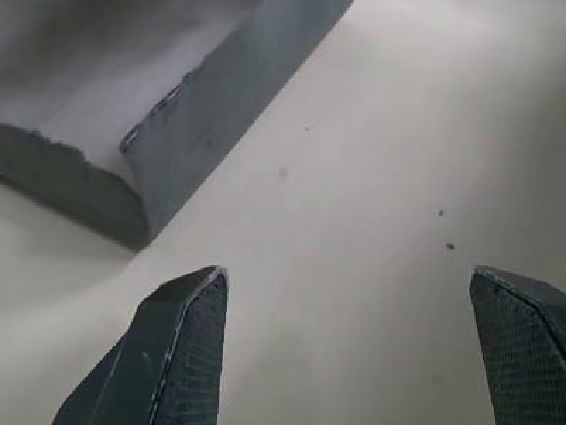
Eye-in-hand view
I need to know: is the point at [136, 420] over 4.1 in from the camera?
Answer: no
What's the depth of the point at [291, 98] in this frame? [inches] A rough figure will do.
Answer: I'd say 9 in.
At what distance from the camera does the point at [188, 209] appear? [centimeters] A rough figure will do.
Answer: About 18 cm.
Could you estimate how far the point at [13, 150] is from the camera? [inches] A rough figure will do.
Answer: Estimated at 6 in.
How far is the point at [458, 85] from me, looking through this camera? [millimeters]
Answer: 232 mm or so.
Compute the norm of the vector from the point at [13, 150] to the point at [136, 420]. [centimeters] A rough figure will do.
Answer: 12 cm or so.
